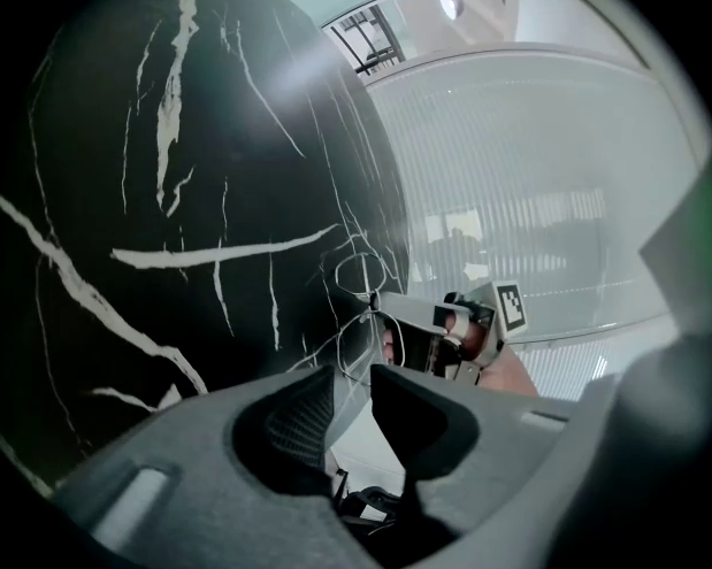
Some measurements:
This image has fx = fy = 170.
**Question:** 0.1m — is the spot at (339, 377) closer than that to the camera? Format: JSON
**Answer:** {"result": false}

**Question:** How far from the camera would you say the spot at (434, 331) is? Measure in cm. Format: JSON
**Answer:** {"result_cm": 15.6}

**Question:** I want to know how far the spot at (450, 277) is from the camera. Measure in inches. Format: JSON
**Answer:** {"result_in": 21.3}

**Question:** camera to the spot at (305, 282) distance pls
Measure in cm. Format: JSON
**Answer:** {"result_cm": 13.9}

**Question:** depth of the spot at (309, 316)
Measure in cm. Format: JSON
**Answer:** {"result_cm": 14.1}

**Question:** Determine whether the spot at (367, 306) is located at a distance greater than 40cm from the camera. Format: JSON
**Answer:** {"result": false}

